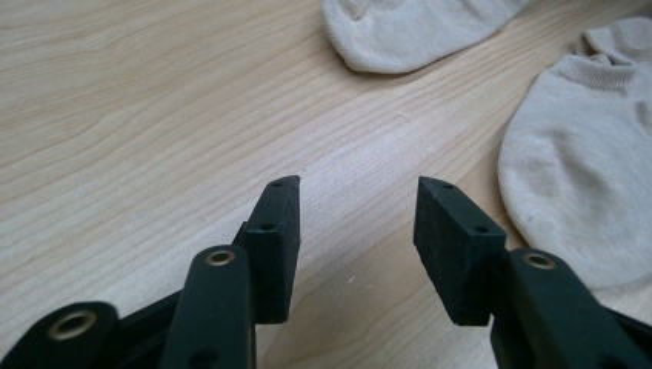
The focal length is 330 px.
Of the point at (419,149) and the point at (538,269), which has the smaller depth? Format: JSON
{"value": "point at (538,269)"}
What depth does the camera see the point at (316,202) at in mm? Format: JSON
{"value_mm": 141}
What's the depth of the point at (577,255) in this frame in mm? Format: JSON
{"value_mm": 130}
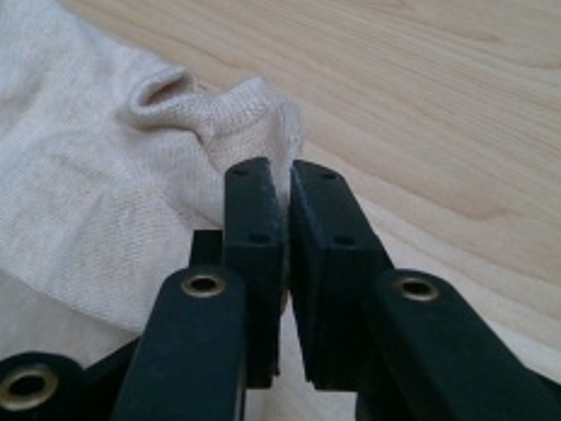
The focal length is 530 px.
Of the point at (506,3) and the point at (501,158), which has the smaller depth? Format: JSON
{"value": "point at (501,158)"}
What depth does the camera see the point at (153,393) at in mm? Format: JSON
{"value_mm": 54}
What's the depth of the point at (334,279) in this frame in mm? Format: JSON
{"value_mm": 78}
